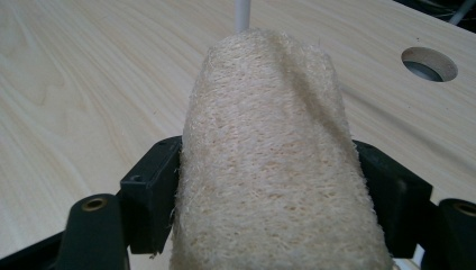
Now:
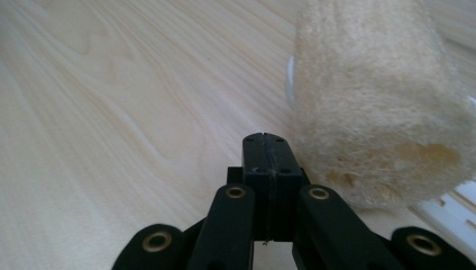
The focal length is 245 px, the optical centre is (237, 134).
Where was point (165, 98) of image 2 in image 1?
[111, 150]
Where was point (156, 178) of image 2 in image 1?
hidden
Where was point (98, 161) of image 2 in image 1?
[41, 212]
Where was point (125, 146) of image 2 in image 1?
[68, 197]
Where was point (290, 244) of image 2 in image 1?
out of view
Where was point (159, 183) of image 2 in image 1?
hidden
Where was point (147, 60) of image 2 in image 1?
[99, 112]
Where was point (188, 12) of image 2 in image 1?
[141, 66]
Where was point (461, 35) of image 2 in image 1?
[370, 94]
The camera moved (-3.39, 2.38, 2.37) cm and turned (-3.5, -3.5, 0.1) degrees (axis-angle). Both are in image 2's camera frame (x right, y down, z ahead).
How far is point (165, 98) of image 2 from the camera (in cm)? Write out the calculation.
Match in image 1: (111, 150)
Lens distortion: small
With the camera's turn undone = (111, 150) rotated by (3.5, 3.5, -0.1) degrees = (130, 135)
Parallax in y = 135 - 98 = 37 px
Pixels from centre = 135 - 134 = 1 px
Depth = (focal length * move down - pixels from centre * move ahead) / parallax = (245 * 2.38 - 1 * 2.37) / 37 = (583.1 - 2.37) / 37 = 580.73 / 37 = 15.7 cm
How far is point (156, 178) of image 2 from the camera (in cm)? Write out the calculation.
Match in image 1: hidden, so can't triangulate
Depth ≈ 13.1 cm
